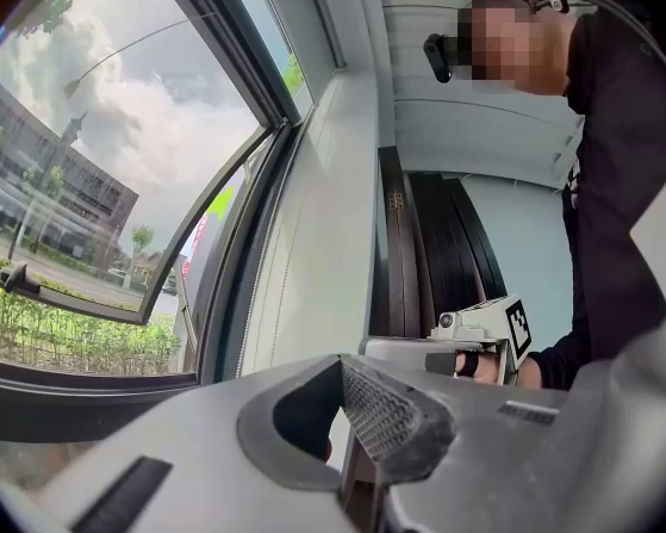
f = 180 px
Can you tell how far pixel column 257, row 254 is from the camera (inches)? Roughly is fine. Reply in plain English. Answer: In camera coordinates, pixel column 257, row 254 has a depth of 15 inches.
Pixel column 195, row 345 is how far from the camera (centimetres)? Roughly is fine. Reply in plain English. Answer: The distance between the lens and pixel column 195, row 345 is 30 centimetres.
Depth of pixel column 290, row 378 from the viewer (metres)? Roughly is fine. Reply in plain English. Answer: The z-distance from the camera to pixel column 290, row 378 is 0.08 metres.
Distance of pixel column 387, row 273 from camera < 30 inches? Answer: Yes.
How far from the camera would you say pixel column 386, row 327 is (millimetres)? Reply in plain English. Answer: Seen from the camera, pixel column 386, row 327 lies at a depth of 338 millimetres.
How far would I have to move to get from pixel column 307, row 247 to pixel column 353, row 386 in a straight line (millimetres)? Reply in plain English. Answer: The Euclidean distance from pixel column 307, row 247 to pixel column 353, row 386 measures 313 millimetres.
